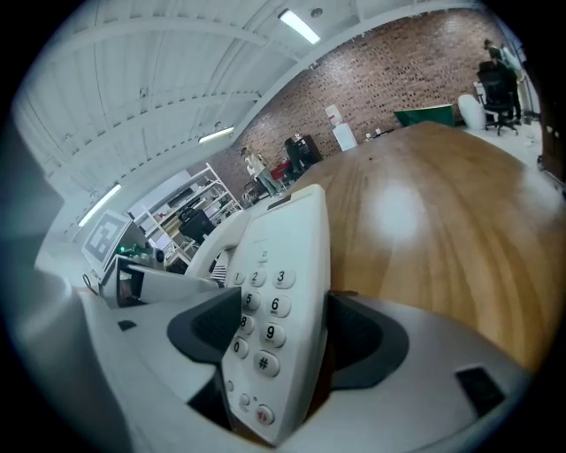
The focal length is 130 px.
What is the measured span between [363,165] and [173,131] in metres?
3.703

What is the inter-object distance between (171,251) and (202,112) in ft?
9.959

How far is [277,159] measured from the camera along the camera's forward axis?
394.7cm

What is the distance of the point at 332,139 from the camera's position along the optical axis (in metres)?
2.786

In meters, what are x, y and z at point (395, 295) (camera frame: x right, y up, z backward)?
(0.086, -0.056, -0.078)

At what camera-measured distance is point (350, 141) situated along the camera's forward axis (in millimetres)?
2270

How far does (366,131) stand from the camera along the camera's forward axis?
7.491 feet

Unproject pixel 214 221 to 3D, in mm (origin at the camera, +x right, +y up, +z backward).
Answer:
(-1705, 62, -3035)

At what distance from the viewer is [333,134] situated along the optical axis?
2710mm

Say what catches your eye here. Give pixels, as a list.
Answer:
- keypad (266, 328)

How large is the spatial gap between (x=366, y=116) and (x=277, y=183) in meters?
2.712

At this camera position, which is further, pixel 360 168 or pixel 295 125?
pixel 295 125

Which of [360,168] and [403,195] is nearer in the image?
[403,195]

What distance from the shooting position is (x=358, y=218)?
169 millimetres

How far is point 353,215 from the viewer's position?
0.181 m

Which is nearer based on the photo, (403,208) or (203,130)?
(403,208)

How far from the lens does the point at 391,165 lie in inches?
8.59

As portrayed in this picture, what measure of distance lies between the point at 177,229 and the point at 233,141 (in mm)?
3559
